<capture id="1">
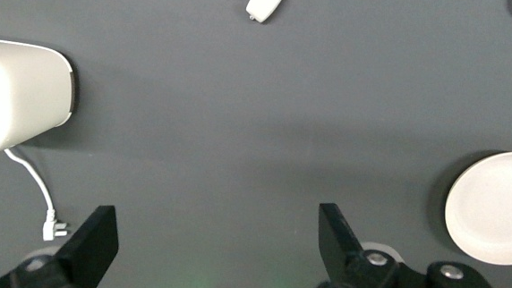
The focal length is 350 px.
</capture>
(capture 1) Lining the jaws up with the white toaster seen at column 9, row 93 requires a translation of 28.9cm to the left and 4.1cm up.
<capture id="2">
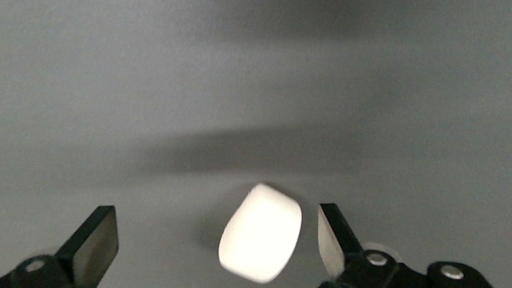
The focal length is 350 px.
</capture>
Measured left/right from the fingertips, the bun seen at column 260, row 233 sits 2.2cm to the right.
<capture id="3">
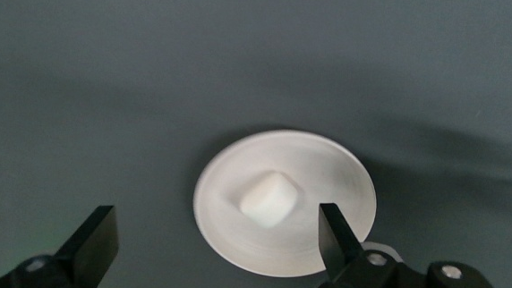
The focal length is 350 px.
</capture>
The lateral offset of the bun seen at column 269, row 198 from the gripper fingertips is 4.3cm to the right.
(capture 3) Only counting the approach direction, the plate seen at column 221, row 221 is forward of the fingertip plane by 22.5cm.
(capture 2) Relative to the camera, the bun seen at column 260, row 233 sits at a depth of 22.1cm.
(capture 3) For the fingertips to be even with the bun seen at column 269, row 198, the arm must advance 22.4cm.
